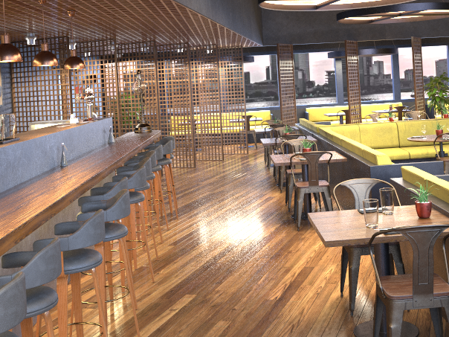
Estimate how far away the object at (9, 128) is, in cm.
511.3
